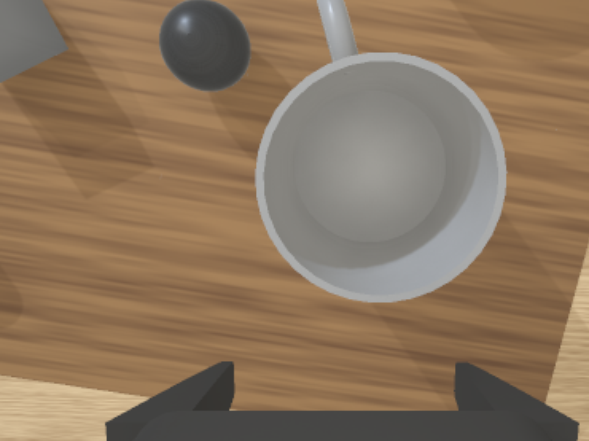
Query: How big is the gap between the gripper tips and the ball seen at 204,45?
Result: 153 mm.
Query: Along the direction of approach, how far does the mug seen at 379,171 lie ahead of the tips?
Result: 90 mm.
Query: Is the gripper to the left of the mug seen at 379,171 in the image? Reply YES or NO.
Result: YES.
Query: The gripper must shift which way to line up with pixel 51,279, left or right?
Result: Left.
